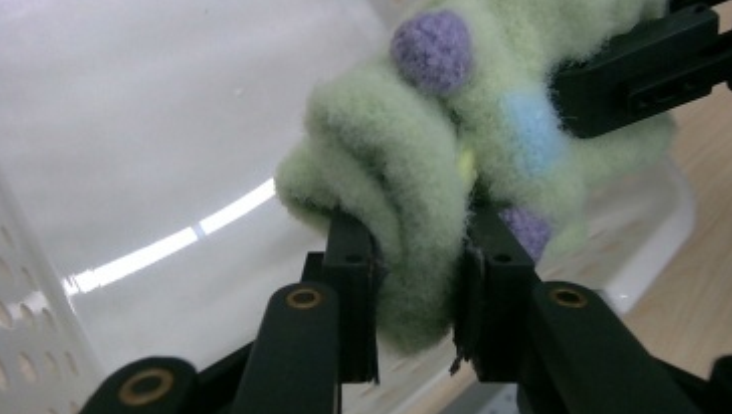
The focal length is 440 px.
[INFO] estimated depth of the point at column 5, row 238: 155 millimeters
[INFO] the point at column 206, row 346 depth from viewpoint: 171 millimeters
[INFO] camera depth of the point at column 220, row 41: 215 millimeters
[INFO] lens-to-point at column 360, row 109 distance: 78 millimeters
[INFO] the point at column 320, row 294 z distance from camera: 69 millimeters
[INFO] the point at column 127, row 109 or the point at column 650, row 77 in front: the point at column 650, row 77
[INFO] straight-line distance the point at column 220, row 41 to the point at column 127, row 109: 57 millimeters
